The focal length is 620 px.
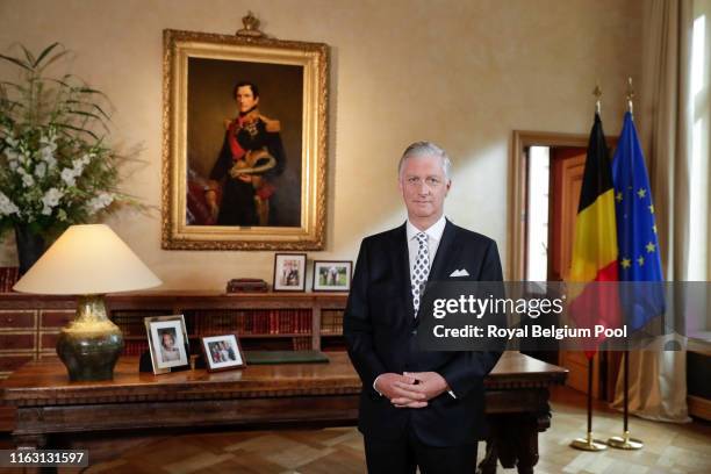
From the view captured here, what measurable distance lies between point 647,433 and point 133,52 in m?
4.86

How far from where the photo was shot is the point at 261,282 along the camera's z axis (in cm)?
481

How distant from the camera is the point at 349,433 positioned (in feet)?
14.9

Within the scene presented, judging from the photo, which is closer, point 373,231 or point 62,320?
point 62,320

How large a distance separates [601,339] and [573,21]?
2858mm

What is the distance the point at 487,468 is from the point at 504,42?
148 inches

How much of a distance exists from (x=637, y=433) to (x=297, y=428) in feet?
10.3

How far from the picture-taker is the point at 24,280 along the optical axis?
2.45 metres

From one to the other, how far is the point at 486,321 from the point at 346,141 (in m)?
3.59

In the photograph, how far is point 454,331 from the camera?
5.97 feet

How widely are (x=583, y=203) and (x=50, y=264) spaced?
12.4ft

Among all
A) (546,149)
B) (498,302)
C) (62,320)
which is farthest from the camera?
(546,149)

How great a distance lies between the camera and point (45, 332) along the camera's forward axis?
429 centimetres

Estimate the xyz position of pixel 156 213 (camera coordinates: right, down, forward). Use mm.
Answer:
(-1576, -188, 4918)

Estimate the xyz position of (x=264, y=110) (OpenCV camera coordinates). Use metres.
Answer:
(-0.75, -1.03, 5.09)

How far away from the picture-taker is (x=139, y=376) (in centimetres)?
249

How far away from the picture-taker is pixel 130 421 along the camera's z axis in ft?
7.73

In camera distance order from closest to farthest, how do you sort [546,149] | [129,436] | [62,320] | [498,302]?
[498,302] → [129,436] → [62,320] → [546,149]

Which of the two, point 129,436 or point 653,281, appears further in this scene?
point 653,281

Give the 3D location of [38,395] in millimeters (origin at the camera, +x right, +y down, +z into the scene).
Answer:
(-1152, 577, 2262)

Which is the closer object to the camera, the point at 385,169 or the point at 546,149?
the point at 385,169

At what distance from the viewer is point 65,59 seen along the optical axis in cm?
477

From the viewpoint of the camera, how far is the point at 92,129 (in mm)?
4820
